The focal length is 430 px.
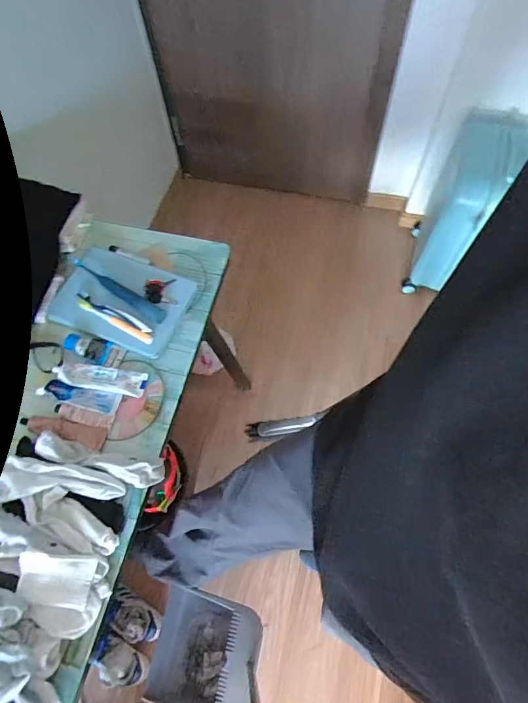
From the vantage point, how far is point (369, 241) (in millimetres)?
2019

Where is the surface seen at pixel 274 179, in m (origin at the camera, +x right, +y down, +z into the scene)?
(0.046, -0.784, 1.945)

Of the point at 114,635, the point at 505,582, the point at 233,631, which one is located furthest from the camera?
the point at 114,635

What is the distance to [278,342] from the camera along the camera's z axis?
6.976 ft

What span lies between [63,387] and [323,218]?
4.975 ft

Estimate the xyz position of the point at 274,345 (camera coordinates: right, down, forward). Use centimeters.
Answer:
(5.0, -2.8, 212.0)

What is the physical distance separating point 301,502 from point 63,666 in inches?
17.28

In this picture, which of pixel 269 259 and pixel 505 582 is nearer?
pixel 505 582

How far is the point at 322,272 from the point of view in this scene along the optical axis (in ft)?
6.73

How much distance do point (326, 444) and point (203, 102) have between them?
66.91 inches

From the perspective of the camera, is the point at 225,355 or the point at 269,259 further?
the point at 269,259

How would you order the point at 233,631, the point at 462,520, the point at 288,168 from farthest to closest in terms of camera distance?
the point at 288,168, the point at 233,631, the point at 462,520

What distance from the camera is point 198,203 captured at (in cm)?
210.8

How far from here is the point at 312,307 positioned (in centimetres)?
210.6

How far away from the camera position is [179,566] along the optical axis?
1.07m

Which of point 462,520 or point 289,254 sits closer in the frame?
point 462,520

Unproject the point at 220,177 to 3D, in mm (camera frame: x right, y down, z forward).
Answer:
(-214, -857, 2094)

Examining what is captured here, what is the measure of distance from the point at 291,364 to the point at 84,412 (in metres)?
1.44

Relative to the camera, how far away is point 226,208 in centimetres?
203.7

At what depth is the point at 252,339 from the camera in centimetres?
209.7

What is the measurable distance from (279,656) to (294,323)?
1353mm

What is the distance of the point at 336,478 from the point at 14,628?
1.742 feet

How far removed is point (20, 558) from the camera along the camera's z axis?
63.2 centimetres
